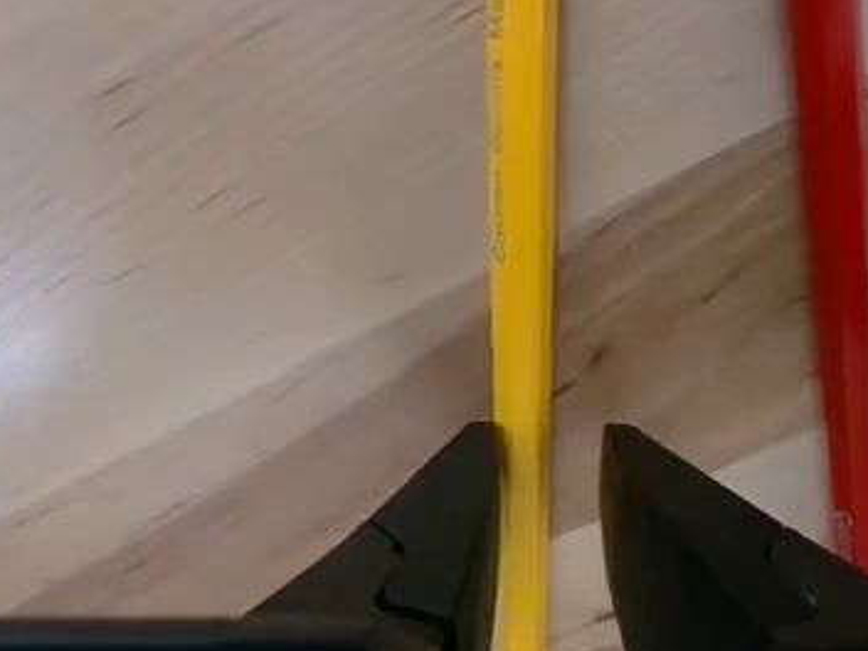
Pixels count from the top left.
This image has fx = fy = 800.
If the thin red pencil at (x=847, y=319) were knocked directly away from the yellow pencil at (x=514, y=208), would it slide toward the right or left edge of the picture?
Right.

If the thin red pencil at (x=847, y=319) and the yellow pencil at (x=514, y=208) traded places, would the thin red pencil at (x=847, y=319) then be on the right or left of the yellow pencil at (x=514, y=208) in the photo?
Left.

